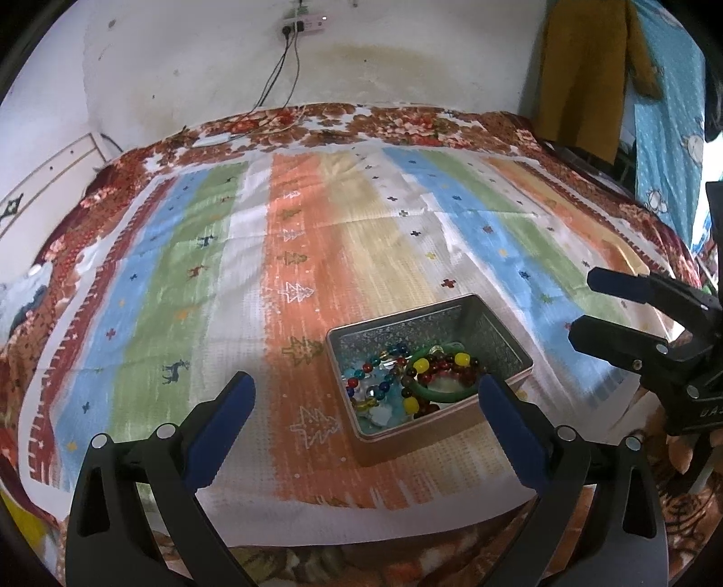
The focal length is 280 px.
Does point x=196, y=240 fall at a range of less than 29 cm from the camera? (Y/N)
N
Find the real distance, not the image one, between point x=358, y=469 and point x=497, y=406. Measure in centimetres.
~14.6 cm
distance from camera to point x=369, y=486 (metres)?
~0.176 m
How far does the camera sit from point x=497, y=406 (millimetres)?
~89 mm
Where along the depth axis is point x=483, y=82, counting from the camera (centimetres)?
~92.8 cm
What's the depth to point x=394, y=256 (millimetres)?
~385 mm
